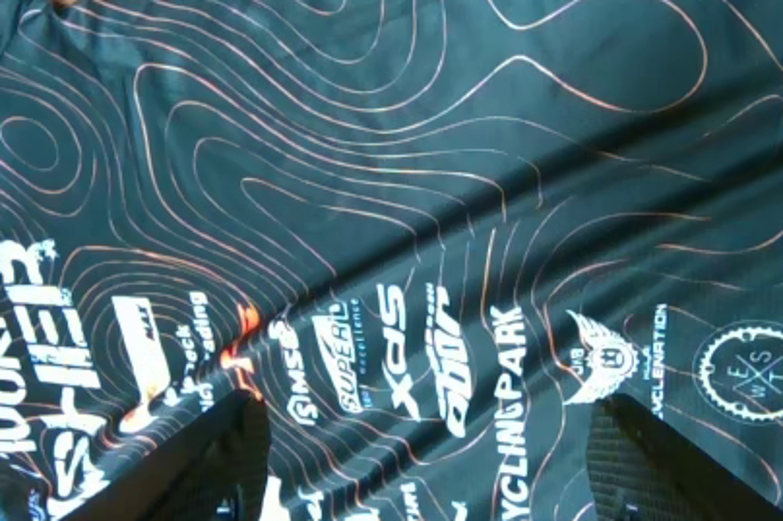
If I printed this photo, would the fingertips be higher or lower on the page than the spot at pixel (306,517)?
Higher

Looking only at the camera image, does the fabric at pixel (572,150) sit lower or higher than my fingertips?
Higher

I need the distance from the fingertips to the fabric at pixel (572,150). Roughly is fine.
Approx. 6 inches

